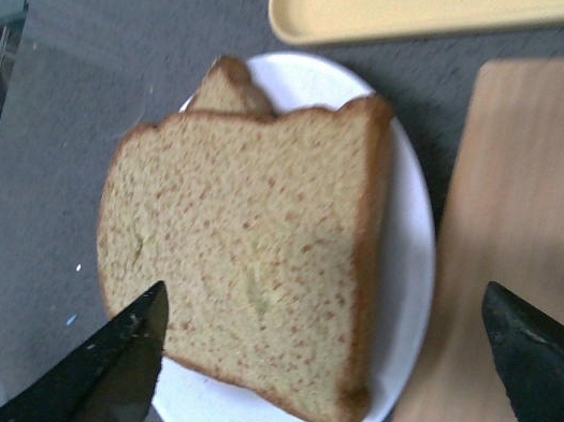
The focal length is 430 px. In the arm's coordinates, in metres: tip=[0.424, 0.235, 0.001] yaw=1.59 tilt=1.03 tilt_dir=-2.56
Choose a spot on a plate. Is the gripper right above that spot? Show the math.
Plate: at (410, 226)
Where the gripper would land: (421, 303)
Error right in the picture ≈ 0.000 m
Error up in the picture ≈ 0.026 m
Picture right, in the arm's axes = (cos(yaw), sin(yaw)) = (cos(1.59), sin(1.59)) = (-0.019, 1.000)
Picture up, in the arm's axes = (-sin(yaw), cos(yaw)) = (-1.000, -0.019)
Move = error right × picture right + error up × picture up = 0.000 × (-0.019, 1.000) + 0.026 × (-1.000, -0.019) = (-0.026, 0.000) m
New position = tip + move = (0.424, 0.235) + (-0.026, 0.000) = (0.398, 0.235) m
Distance to move = √((-0.026)² + 0.000²) = 0.026 m
Lined up (within 0.02 m)? 0.026 ≥ 0.02, so no
